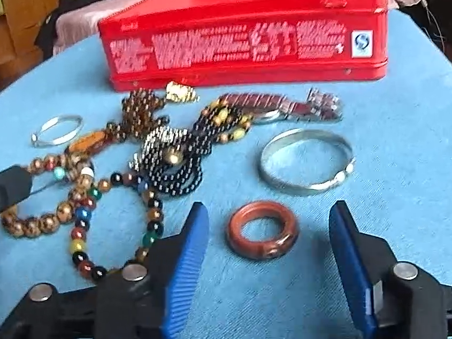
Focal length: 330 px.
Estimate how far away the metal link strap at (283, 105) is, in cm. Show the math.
Real span ≈ 6.9 cm
Edge pixels: (235, 107), (341, 104)
Span in the image = √((341 − 235)² + (107 − 104)²) = 106 px
Depth = focal length × real span ÷ span in the image = 330 × 6.9 ÷ 106 = 21.5 cm
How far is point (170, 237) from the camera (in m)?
0.093
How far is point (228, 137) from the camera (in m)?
0.191
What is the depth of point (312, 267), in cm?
11.4
